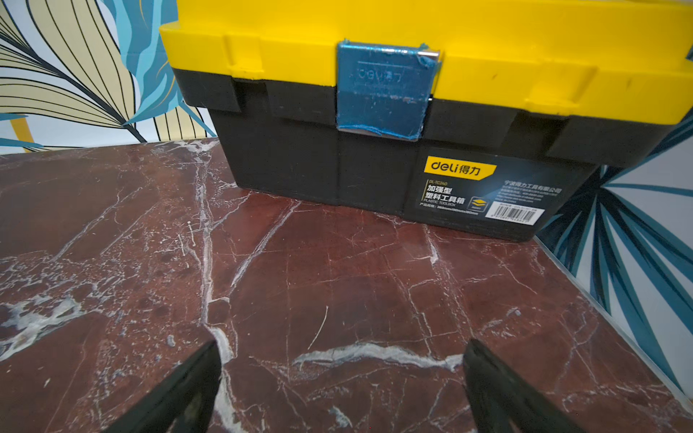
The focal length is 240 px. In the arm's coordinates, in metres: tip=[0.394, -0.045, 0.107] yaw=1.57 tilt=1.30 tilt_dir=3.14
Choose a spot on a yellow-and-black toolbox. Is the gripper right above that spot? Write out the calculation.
Yellow-and-black toolbox: pixel (337, 161)
Where the gripper would land: (338, 411)
Error right in the image ≈ -0.005 m
Error up in the image ≈ 0.166 m
Image right, in the arm's axes = (cos(yaw), sin(yaw)) = (cos(1.57), sin(1.57)) = (0.001, 1.000)
Image up, in the arm's axes = (-sin(yaw), cos(yaw)) = (-1.000, 0.001)
Move = error right * image right + error up * image up = -0.005 * (0.001, 1.000) + 0.166 * (-1.000, 0.001) = (-0.166, -0.005) m
New position = tip + move = (0.394, -0.045) + (-0.166, -0.005) = (0.228, -0.050) m
Distance to move = sqrt((-0.166)^2 + (-0.005)^2) = 0.166 m
Lined up (within 0.02 m)? 0.166 >= 0.02, so no
